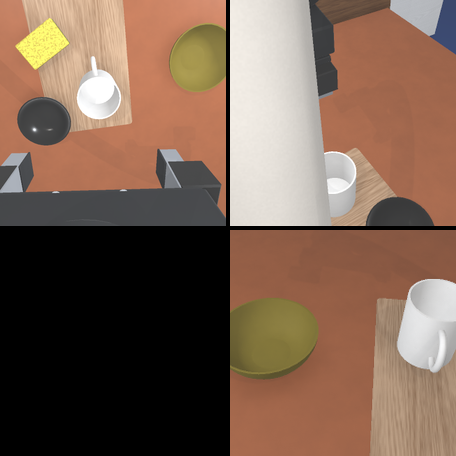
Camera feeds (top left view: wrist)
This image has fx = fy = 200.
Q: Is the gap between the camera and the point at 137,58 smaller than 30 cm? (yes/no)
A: No.
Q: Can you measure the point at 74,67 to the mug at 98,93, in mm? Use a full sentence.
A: The straight-line distance between the point at 74,67 and the mug at 98,93 is 86 mm.
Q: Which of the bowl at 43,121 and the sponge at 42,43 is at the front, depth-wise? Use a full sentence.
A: Between the bowl at 43,121 and the sponge at 42,43, the one that comes first in depth is the sponge.
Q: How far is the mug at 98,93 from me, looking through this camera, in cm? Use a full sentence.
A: The mug at 98,93 appears at a camera distance of 51.6 cm.
